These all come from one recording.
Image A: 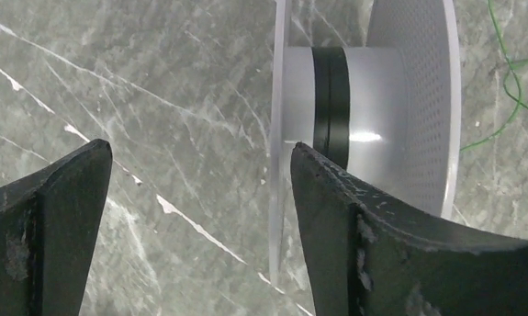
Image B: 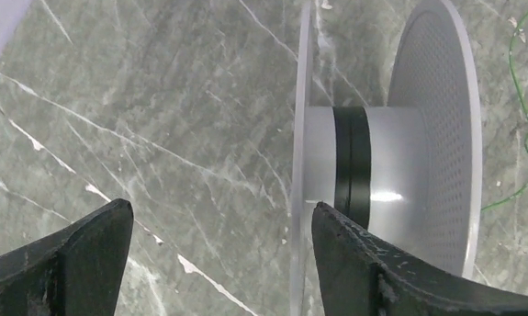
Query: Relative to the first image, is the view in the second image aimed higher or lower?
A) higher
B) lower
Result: A) higher
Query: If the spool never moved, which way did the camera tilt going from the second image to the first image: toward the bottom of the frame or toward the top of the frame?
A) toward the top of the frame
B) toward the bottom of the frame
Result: B) toward the bottom of the frame
